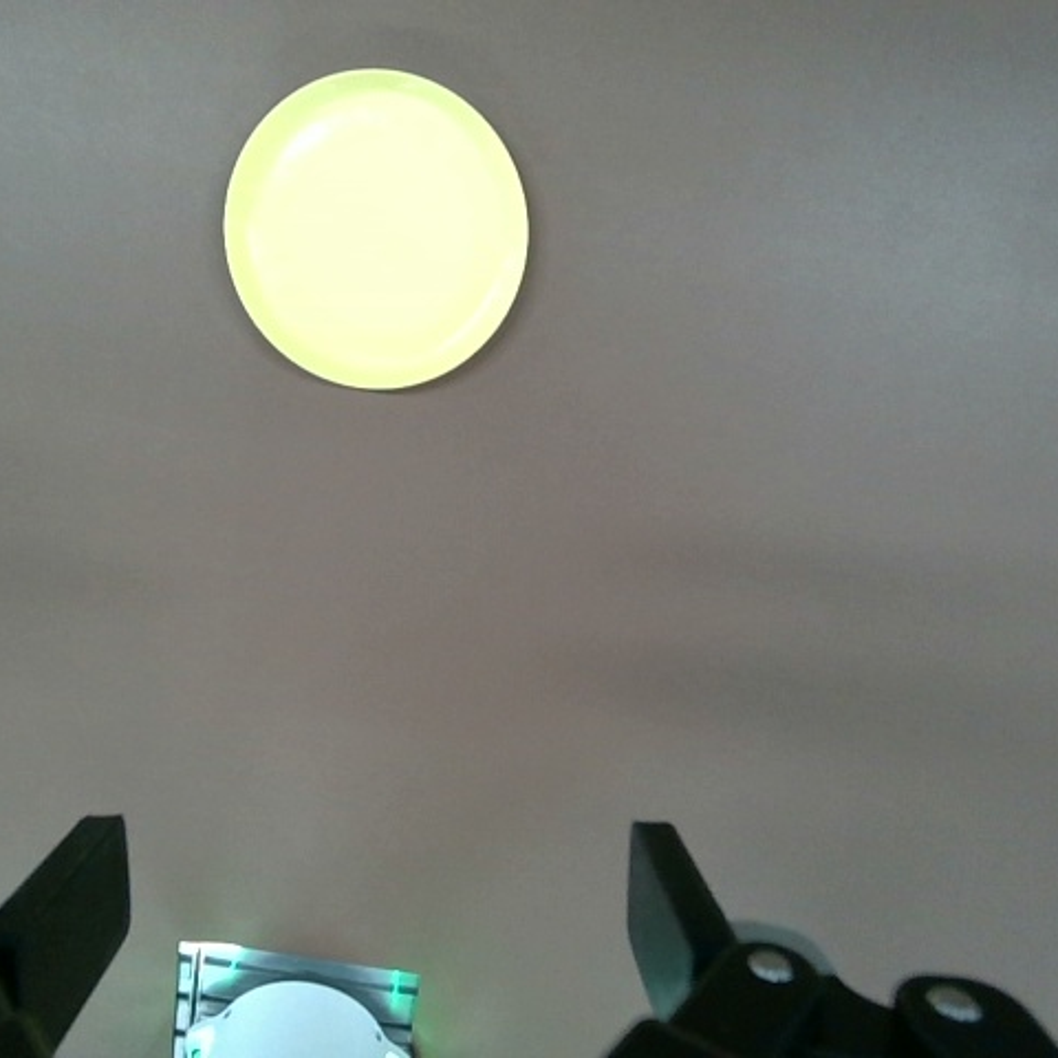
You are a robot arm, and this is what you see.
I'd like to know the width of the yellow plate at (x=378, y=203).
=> 0.185 m.
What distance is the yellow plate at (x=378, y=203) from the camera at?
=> 0.526 m.
